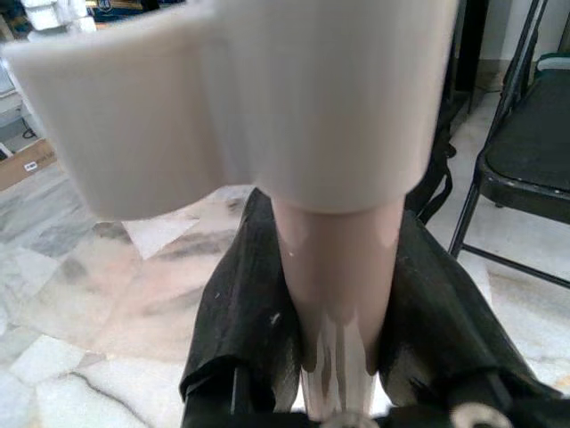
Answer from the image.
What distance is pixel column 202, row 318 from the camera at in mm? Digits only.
64
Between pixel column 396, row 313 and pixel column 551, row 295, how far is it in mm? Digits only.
877
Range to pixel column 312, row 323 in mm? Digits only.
61
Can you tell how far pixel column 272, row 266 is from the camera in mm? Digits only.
65
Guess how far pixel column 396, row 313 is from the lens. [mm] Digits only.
62
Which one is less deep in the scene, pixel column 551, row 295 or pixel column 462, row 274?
pixel column 462, row 274
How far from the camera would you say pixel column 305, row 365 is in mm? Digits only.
70
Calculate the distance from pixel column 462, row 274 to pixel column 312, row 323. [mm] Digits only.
31
